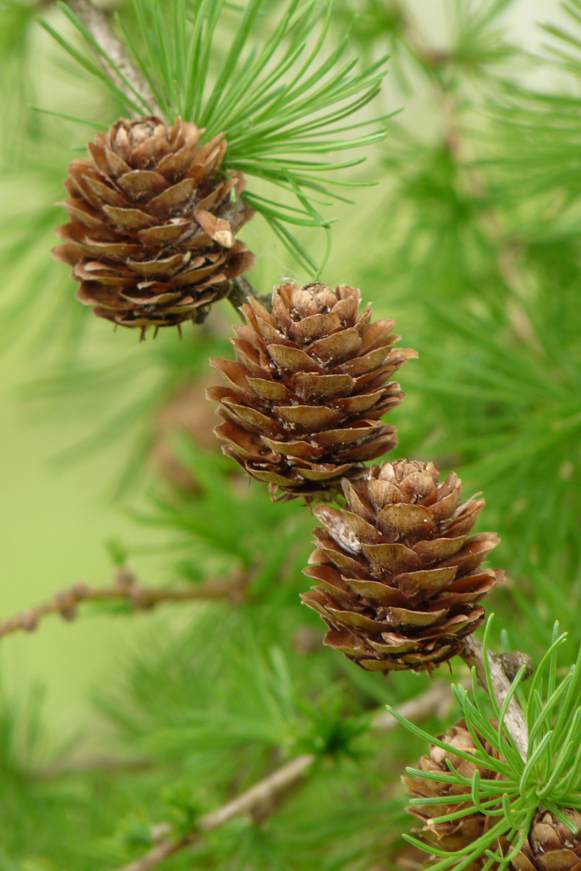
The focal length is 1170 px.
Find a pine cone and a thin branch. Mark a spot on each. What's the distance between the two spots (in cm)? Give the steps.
Pine cone: pixel (309, 388), depth ≈ 15.5 cm
Thin branch: pixel (499, 689), depth ≈ 15.5 cm
Difference across the image ≈ 4.7 cm
Depth difference = 15.5 - 15.5 = 0.0 cm
Distance = sqrt(difference across the image^2 + depth difference^2) = sqrt(4.7^2 + 0.0^2) = 4.7 cm
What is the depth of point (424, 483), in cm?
15.5
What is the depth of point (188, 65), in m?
0.18
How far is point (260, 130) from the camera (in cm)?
18.0
